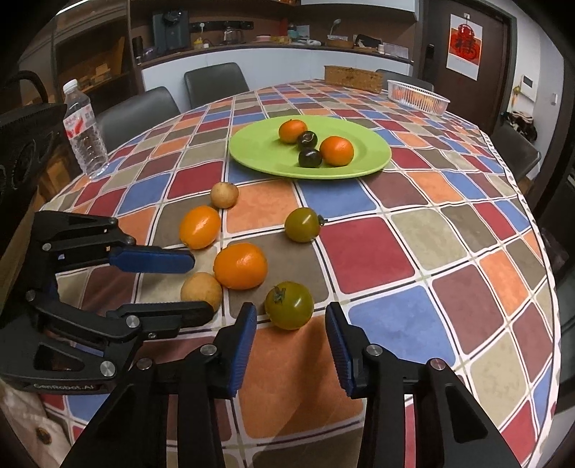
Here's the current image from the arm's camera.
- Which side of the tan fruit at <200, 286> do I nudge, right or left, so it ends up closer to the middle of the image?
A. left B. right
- A. left
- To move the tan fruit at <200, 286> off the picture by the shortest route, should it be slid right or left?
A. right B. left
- B. left
